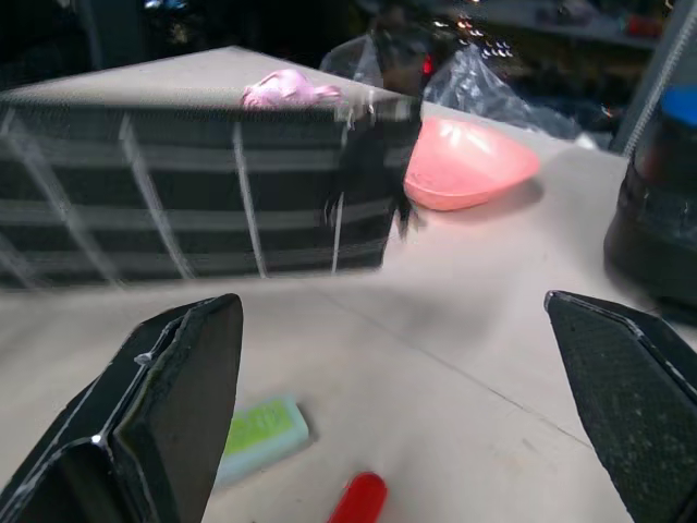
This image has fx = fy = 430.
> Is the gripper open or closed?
The gripper is open.
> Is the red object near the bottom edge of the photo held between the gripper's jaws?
No, the red object is not being held by the gripper.
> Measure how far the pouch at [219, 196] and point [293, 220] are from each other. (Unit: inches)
1.3 inches
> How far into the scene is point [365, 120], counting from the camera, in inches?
6.2 inches
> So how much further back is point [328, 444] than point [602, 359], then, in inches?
4.8 inches
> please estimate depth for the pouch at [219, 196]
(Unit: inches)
6.9 inches
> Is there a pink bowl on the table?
Yes, there is.
